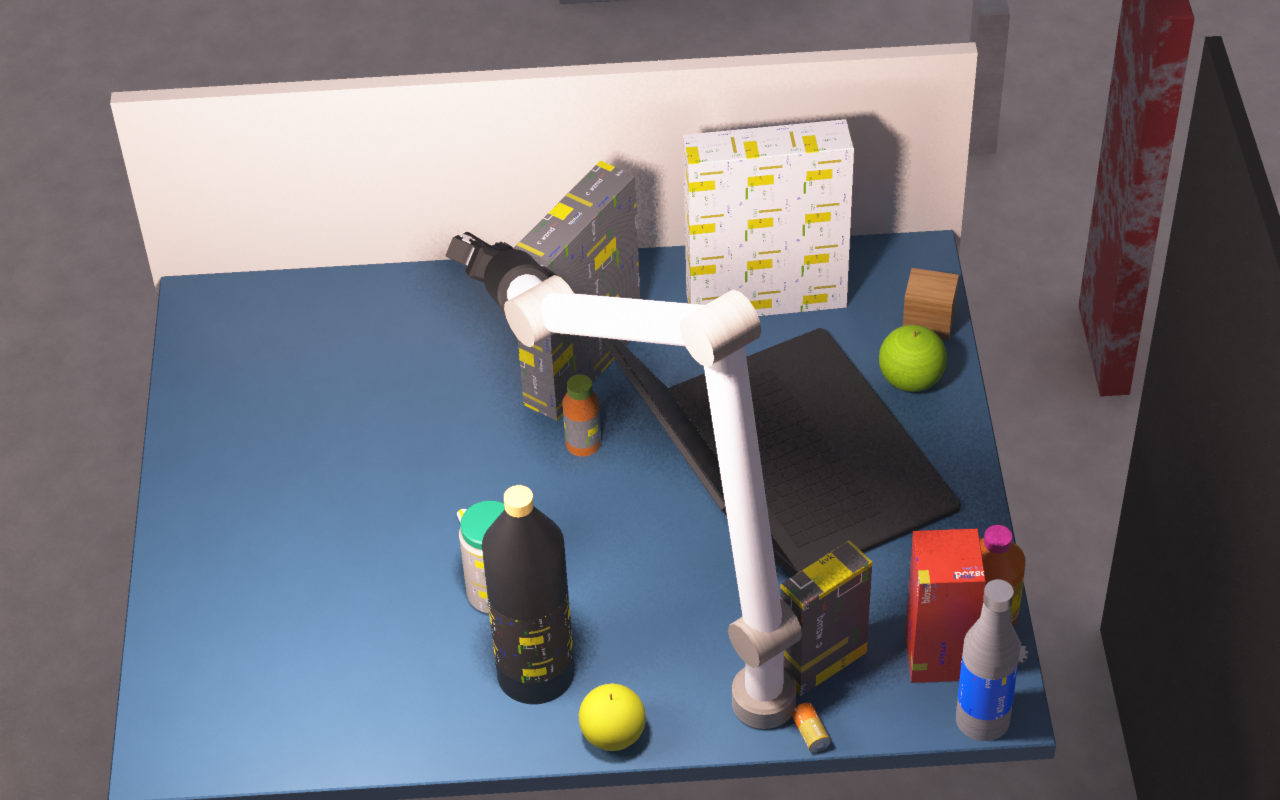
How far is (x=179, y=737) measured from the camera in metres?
2.815

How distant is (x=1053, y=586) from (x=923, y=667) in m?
1.325

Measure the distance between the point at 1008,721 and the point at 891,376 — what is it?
0.507 metres

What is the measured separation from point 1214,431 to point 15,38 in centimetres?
285.3

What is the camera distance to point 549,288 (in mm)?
2616

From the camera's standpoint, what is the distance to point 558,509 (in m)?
3.020

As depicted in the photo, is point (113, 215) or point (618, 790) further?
point (113, 215)

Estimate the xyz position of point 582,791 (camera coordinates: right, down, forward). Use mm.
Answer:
(-88, 597, 3854)

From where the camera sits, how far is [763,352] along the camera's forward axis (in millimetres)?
3167

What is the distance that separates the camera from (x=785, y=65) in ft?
10.159

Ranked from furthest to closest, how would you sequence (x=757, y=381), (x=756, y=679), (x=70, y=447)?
(x=70, y=447) > (x=757, y=381) > (x=756, y=679)

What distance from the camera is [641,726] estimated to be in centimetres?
276.0

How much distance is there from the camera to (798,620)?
2.733 meters

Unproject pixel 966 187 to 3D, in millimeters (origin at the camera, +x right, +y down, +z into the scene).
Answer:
(611, -398, 4725)

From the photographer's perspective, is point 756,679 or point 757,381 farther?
point 757,381

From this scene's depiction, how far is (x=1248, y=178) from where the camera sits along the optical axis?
2.962 m

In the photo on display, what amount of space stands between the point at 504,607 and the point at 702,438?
44.7 cm
